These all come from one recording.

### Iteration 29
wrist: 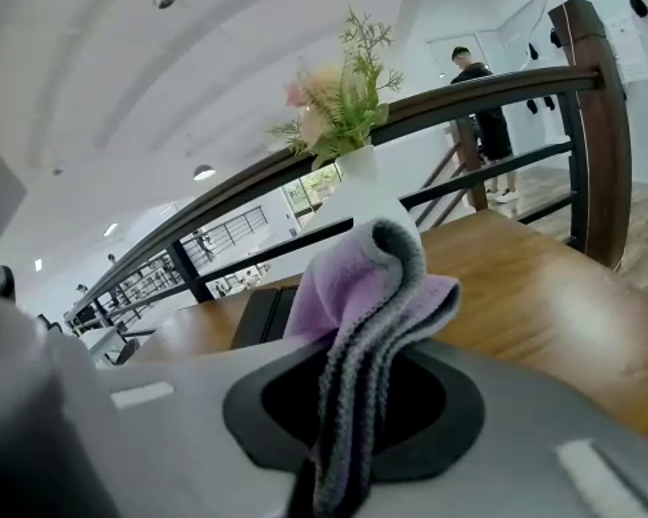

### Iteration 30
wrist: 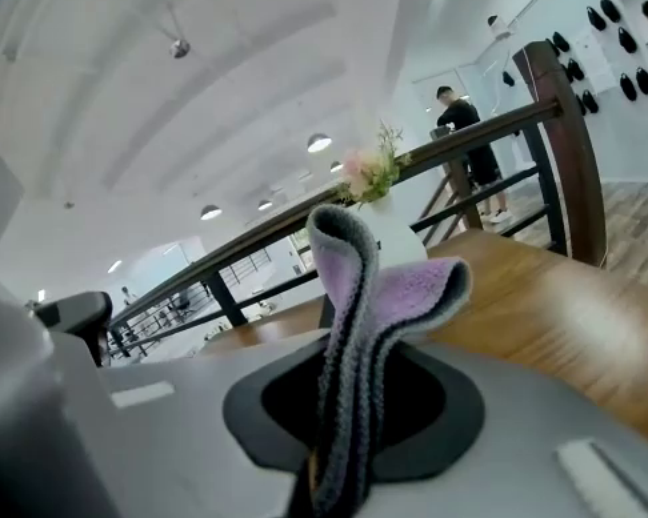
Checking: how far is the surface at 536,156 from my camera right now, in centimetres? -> ~50.2 cm
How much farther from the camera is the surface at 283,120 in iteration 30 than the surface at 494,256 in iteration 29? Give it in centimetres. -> 430.6 cm
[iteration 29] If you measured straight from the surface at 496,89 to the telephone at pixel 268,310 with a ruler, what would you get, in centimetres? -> ~71.0 cm
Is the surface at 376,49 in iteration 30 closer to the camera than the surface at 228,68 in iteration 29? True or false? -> true
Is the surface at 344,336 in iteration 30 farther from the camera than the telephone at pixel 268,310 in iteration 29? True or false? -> false
